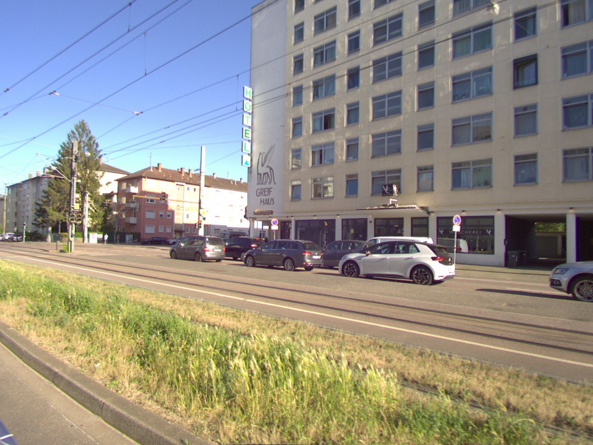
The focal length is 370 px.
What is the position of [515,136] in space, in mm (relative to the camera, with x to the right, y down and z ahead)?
(12790, -4907, 22778)

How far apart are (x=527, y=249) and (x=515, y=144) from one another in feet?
20.4

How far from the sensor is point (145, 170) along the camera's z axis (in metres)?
67.6

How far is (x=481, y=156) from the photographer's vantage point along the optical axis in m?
24.3

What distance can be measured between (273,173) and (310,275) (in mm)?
23234

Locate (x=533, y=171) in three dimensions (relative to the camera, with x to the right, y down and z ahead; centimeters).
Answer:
(1363, -285, 2253)

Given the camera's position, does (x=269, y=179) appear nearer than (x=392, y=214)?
No

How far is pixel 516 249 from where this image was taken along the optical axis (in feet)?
75.4

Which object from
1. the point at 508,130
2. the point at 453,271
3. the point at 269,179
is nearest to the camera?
the point at 453,271

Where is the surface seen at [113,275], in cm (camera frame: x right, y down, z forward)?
(-597, 168, 1164)

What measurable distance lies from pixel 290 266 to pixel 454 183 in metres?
13.7

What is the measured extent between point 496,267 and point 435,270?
394 inches

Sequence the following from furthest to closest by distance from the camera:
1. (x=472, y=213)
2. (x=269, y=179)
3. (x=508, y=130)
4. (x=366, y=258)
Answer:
(x=269, y=179) → (x=472, y=213) → (x=508, y=130) → (x=366, y=258)

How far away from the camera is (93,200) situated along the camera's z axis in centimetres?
6030

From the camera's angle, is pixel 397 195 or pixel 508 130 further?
pixel 397 195

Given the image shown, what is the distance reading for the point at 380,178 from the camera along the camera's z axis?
2883cm

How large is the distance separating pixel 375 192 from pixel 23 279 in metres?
23.9

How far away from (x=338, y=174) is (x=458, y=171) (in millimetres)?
8671

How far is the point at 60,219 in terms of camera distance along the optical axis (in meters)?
67.3

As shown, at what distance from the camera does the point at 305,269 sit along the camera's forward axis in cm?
1696

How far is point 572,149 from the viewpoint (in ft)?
70.3

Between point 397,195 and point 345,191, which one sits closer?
point 397,195

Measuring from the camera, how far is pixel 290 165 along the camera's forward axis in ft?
110
